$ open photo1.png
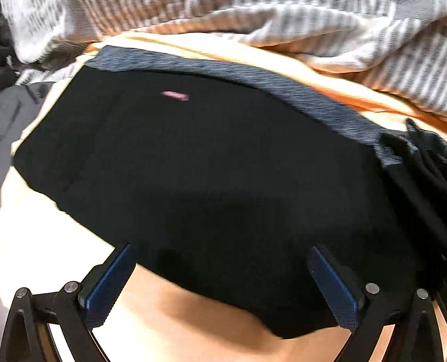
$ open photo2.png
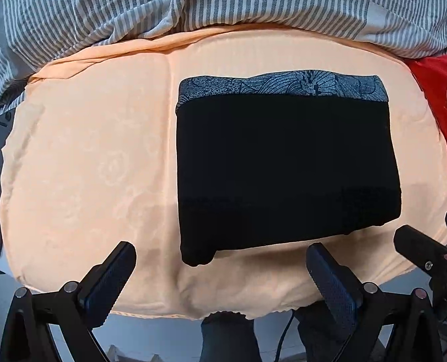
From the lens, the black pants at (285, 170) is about 7.4 inches away.
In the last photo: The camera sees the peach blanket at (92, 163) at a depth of 10.5 inches.
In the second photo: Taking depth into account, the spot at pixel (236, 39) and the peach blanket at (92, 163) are 13.1 inches apart.
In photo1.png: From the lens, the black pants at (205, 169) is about 6.7 inches away.
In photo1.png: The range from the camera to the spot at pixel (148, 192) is 6.6 inches.
